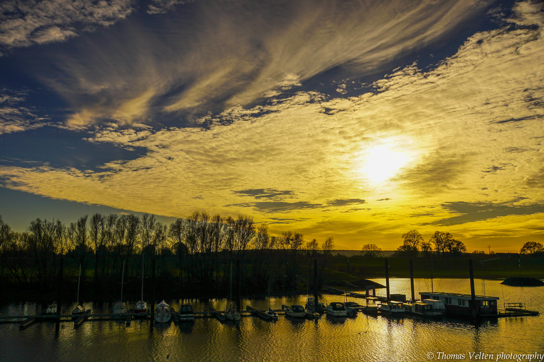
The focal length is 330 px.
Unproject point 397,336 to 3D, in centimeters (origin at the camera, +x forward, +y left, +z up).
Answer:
(4684, -1783, -2213)

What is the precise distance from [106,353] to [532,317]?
67.7 meters

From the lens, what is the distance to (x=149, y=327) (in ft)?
169

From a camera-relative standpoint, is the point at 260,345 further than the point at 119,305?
No

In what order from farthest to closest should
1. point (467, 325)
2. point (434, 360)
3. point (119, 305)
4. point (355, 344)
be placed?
point (119, 305), point (467, 325), point (355, 344), point (434, 360)

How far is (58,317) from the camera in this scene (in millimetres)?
55031

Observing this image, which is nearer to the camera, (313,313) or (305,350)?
(305,350)

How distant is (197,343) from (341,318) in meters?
28.4

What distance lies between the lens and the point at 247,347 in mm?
41500

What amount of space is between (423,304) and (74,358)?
2173 inches

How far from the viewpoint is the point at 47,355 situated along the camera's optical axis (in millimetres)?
37344

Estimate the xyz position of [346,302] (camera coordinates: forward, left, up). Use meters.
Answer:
(68.94, -15.56, -25.54)

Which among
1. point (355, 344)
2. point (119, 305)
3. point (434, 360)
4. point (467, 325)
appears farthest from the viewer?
point (119, 305)

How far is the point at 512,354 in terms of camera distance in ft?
124

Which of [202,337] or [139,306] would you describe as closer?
[202,337]

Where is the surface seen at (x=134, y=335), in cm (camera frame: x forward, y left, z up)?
(4700, 1957, -2206)

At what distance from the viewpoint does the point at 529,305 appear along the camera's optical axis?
71.6m

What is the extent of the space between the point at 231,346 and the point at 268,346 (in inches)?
190

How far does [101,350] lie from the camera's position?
3953 centimetres

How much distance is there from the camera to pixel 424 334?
1858 inches

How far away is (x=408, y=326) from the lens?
5281cm

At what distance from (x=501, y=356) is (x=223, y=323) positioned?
3847cm

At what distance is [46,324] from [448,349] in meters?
58.7
